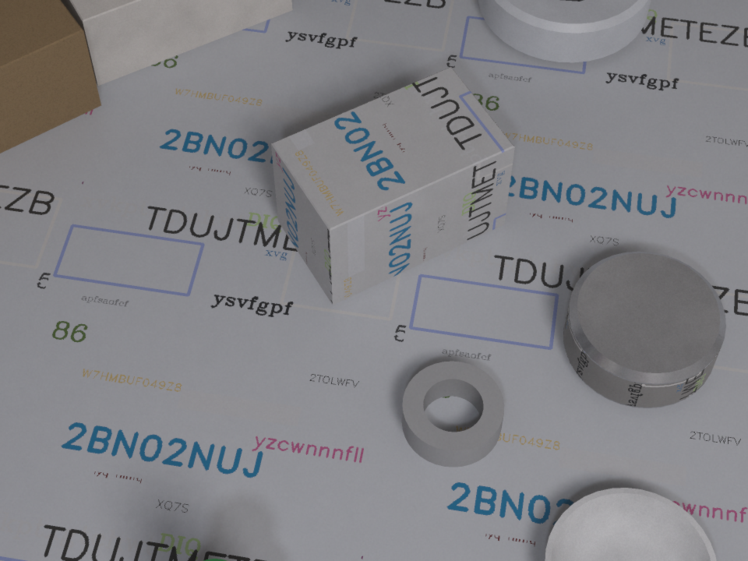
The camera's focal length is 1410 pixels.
Q: Could you estimate how far the can at (643, 329) is from the camera? No need to be exact.
A: 76 centimeters
Q: How much distance separates the camera from the box at (392, 183)? No need to be exact.
A: 76 centimeters
Q: Length of the straight line joining the box at (392, 183) and the surface at (99, 29)? No need to be exact.
A: 23 centimeters
Q: Can you estimate how far the surface at (619, 312) is from the surface at (456, 557)? No need to be exact.
A: 16 centimeters
Q: what is distance of the surface at (650, 322) to the camera
No need to be exact.
A: 76 centimeters
Q: Need depth of the surface at (619, 312) from the camera. No need to be exact.
A: 76 centimeters
Q: How far is the surface at (710, 390) from where the picture was taken? No need to be exact.
A: 78 centimeters
